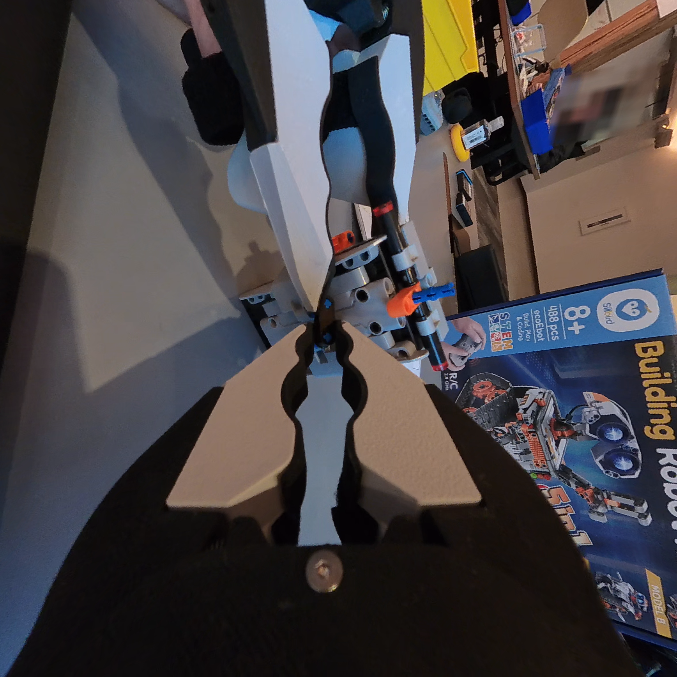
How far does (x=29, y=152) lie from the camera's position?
119mm

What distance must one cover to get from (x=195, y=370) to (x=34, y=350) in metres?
0.065

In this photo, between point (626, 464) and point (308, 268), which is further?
point (626, 464)

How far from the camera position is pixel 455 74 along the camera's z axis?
39.9cm

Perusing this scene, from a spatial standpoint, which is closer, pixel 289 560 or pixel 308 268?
pixel 289 560

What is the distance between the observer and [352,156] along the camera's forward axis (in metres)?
0.160

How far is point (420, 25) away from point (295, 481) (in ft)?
0.615

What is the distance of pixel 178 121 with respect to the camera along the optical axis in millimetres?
188

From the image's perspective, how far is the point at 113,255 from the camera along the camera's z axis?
149 mm

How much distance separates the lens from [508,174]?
8.731 feet

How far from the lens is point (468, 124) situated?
219.4 centimetres

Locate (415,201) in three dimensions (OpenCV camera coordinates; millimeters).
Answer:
(107, -191, 456)

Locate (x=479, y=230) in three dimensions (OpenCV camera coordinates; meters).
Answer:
(1.614, -1.229, 3.743)

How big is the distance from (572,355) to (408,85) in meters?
0.320

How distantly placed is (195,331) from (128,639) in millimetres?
150

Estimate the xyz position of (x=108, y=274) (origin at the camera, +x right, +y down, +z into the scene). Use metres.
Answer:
(-0.108, -0.030, 0.146)

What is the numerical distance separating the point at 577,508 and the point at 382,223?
0.352m

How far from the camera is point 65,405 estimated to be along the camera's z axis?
12.5 centimetres

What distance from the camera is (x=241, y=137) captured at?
0.448ft

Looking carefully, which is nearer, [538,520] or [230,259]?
[538,520]

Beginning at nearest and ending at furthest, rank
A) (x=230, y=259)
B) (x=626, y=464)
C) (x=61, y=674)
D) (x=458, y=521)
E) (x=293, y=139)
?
(x=61, y=674), (x=458, y=521), (x=293, y=139), (x=230, y=259), (x=626, y=464)

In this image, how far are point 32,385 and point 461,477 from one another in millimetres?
155

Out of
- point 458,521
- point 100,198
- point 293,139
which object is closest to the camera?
point 458,521
